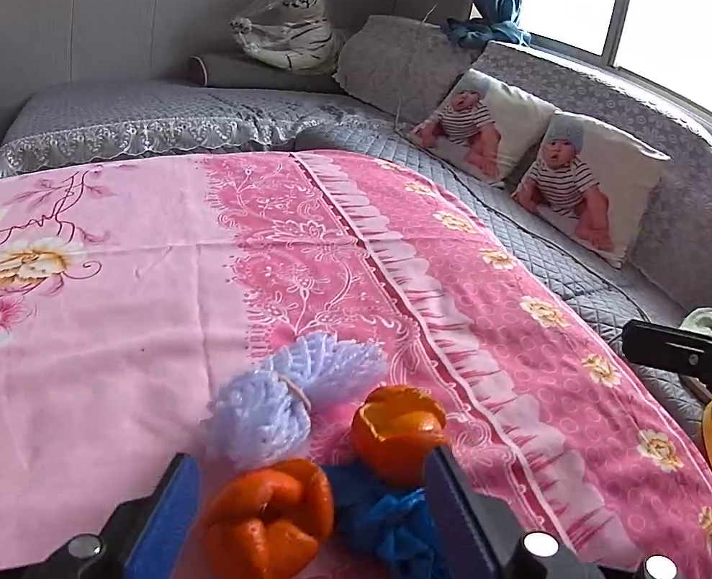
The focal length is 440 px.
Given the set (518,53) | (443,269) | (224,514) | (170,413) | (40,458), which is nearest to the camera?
(224,514)

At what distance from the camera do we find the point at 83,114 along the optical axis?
1177 mm

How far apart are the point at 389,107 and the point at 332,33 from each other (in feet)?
1.911

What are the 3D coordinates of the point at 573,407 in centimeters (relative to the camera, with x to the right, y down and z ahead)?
(16.6, 8.3, 29.7)

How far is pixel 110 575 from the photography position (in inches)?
2.35

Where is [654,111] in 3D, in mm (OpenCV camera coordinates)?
(946, -589, 1085)

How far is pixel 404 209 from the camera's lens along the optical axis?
518 mm

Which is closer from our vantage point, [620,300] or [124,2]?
[620,300]

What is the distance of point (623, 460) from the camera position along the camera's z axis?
0.860 ft

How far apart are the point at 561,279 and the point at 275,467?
781mm

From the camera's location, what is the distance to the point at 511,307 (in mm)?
390

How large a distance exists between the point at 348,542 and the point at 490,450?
10.9 cm

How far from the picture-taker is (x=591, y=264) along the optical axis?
0.965m

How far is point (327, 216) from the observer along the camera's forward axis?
18.29 inches

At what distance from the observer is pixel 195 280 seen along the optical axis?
331mm

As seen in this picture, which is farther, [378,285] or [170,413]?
[378,285]

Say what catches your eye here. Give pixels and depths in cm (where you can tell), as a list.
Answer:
- crumpled blue wrapper (400, 536): 17.2 cm
- pink flowered cloth (37, 362): 22.8 cm
- curled orange peel (268, 523): 16.6 cm
- cup-shaped orange peel (398, 434): 20.4 cm
- lilac foam net (289, 395)
- toy tiger (289, 24): 185.1 cm

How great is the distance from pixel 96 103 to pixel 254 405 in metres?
1.616
